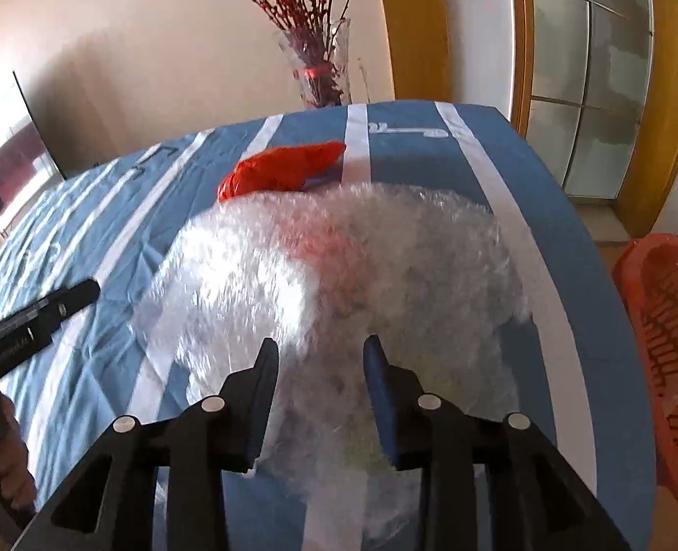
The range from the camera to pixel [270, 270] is 14.9 cm.
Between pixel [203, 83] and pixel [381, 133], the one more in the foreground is pixel [381, 133].
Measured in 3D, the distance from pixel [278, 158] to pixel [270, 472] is 21.9 cm.
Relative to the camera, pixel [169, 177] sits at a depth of 36.3 cm.
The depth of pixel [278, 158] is 22.7 cm.
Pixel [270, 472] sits 13.0 cm from the camera.
